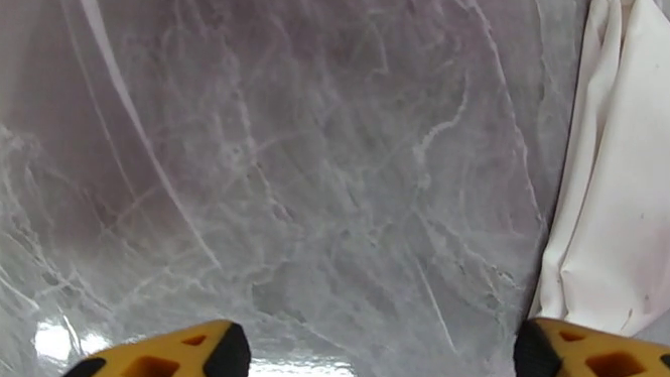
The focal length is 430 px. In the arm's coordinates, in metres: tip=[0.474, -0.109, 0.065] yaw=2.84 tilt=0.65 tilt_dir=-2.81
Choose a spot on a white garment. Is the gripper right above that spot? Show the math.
White garment: pixel (656, 125)
Going straight down, the gripper lands at: (303, 260)
Gap right in the picture ≈ 0.194 m
Gap up in the picture ≈ 0.040 m
Picture right, in the arm's axes = (cos(yaw), sin(yaw)) = (cos(2.84), sin(2.84)) = (-0.955, 0.297)
Picture up, in the arm's axes = (-sin(yaw), cos(yaw)) = (-0.297, -0.955)
Move = gap right × picture right + gap up × picture up = 0.194 × (-0.955, 0.297) + 0.040 × (-0.297, -0.955) = (-0.197, 0.019) m
Target = tip + move = (0.474, -0.109) + (-0.197, 0.019) = (0.277, -0.090) m
Distance to move = √((-0.197)² + 0.019²) = 0.198 m
Lined up (within 0.02 m)? 0.198 ≥ 0.02, so no
